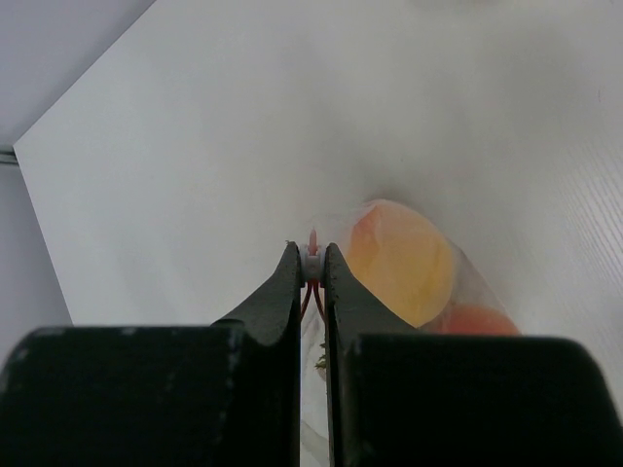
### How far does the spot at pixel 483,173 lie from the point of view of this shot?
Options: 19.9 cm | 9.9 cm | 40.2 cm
40.2 cm

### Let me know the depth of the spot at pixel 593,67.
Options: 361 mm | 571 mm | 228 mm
361 mm

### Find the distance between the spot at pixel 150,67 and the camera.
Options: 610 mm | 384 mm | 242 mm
610 mm

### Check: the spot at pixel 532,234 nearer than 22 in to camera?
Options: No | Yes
Yes

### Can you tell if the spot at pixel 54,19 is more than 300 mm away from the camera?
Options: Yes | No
Yes

